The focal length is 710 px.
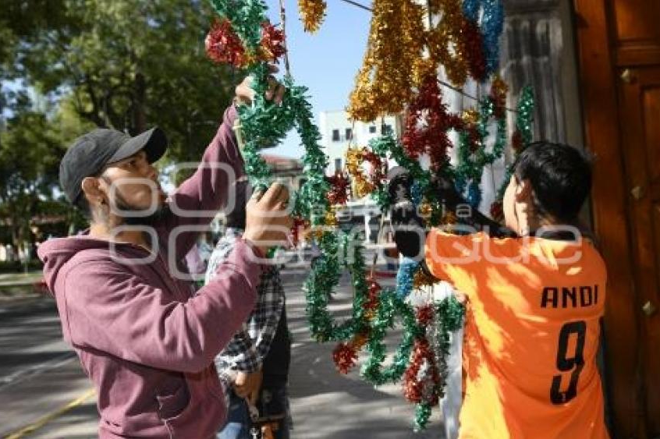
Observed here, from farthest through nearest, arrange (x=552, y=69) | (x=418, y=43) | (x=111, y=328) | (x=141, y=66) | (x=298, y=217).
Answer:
(x=141, y=66) → (x=552, y=69) → (x=418, y=43) → (x=298, y=217) → (x=111, y=328)

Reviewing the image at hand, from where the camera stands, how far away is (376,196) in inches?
95.4

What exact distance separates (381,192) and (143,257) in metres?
0.85

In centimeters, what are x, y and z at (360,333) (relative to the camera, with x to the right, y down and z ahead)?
(10, 39, 242)

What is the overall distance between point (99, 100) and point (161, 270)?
97.6ft

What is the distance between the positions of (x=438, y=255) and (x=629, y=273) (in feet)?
6.92

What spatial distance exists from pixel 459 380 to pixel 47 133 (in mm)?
31803

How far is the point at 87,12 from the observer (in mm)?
24932

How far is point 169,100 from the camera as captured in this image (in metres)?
31.5

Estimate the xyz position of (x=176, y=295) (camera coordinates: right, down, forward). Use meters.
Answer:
(-0.44, 0.22, 2.07)

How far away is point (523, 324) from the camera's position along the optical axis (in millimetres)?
2125

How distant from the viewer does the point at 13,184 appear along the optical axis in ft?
141

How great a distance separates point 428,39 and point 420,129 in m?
0.37

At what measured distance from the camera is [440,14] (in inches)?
113

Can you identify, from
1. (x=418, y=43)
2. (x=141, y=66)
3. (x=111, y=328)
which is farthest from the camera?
(x=141, y=66)

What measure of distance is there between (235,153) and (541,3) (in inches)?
85.7

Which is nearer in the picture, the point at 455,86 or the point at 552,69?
the point at 455,86

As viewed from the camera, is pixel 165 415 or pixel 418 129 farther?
pixel 418 129

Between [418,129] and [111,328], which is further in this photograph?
[418,129]

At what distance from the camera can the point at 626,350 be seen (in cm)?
389

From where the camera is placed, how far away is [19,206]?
47509 mm

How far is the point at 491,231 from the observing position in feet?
8.17

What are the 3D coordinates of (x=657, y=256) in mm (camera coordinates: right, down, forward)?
(1782, 204, 3892)
